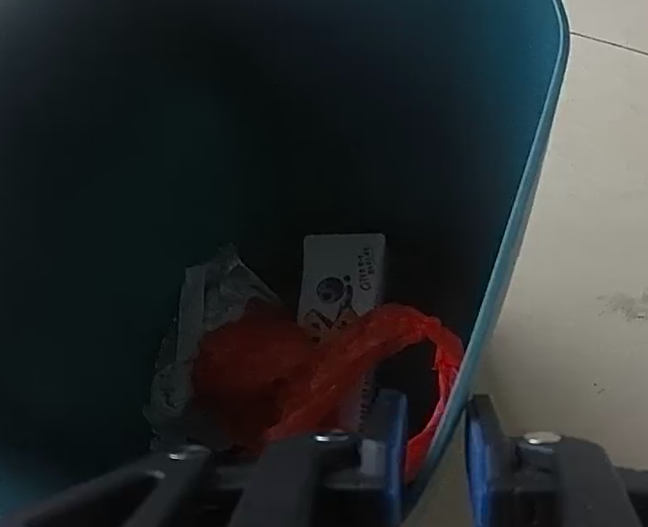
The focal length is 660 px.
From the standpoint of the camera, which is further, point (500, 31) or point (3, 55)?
point (3, 55)

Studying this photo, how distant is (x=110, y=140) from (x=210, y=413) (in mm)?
172

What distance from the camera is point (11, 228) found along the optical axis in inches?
10.58

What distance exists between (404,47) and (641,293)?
29.3 centimetres

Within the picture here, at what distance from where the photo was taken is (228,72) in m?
0.319

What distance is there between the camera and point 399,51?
9.31 inches

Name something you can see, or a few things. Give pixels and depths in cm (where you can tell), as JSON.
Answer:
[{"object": "teal bin", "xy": [525, 177]}, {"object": "white carton", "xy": [340, 276], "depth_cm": 39.9}]

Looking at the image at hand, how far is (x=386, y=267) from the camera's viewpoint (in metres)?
0.401

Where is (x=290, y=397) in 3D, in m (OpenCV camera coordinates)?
(-0.020, 0.076, 0.371)

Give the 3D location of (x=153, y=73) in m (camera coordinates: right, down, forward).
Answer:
(-0.087, -0.093, 0.313)

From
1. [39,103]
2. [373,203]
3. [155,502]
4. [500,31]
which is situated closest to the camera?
[155,502]

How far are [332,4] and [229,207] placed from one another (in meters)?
0.181

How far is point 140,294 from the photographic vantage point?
0.381m

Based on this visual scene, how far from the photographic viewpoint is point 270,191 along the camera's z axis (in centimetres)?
39.0

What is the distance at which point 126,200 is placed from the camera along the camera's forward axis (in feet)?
1.147

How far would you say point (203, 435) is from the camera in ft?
1.283

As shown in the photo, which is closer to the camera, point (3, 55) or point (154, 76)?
point (3, 55)

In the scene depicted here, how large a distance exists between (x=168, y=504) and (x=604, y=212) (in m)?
0.450
